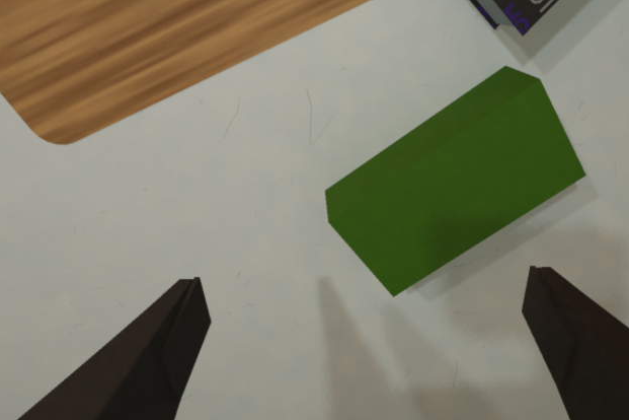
(1) Compute the depth of the block at pixel (x=454, y=180) in camera coordinates.
Solution: 182 millimetres
(2) what correction lines the end effector up with the block at pixel (x=454, y=180)? horizontal and vertical
Solution: right 39 millimetres, then up 2 millimetres
(3) In gripper-forward terms, how far away is the spot at (x=89, y=74) from the tips?
Solution: 84 millimetres
